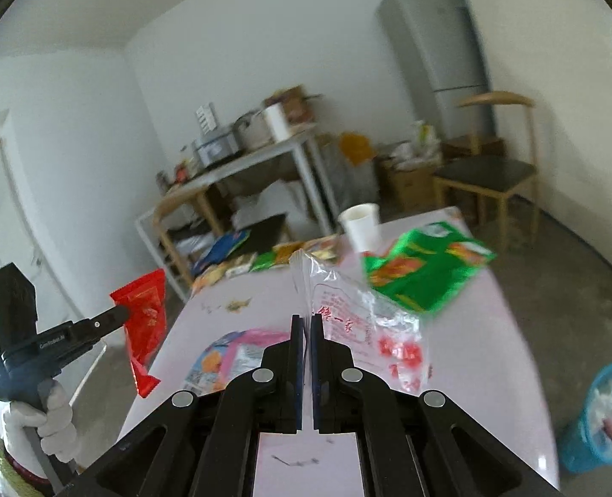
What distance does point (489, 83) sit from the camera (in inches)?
46.23

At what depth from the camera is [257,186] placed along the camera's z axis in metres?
2.162

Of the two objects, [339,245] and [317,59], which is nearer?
[339,245]

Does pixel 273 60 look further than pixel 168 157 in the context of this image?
No

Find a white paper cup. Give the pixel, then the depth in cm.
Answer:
[361, 227], 46.9 cm

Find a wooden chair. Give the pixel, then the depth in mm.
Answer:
(491, 172), 811 mm

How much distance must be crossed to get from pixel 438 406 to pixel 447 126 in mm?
1930

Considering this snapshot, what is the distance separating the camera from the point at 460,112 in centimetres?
140.8

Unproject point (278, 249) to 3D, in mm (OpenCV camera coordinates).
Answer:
(-66, 2, 635)

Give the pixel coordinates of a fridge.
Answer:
(444, 48)

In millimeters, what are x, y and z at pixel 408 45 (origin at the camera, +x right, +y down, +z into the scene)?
(741, -1507, 1372)

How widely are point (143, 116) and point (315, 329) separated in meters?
3.119

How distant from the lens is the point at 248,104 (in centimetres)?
214.6

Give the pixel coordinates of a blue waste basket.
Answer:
(601, 419)

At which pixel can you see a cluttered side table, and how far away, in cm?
(257, 153), 109.2 cm

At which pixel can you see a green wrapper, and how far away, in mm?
(427, 270), 367 mm

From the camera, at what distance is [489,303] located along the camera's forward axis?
0.291 meters

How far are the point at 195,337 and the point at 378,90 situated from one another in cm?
231.3

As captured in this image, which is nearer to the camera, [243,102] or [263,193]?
[263,193]

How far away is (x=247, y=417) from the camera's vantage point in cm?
5.9

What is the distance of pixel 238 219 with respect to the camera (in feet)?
5.312

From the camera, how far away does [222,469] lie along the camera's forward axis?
0.136 feet

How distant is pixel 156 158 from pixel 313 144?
73.90 inches
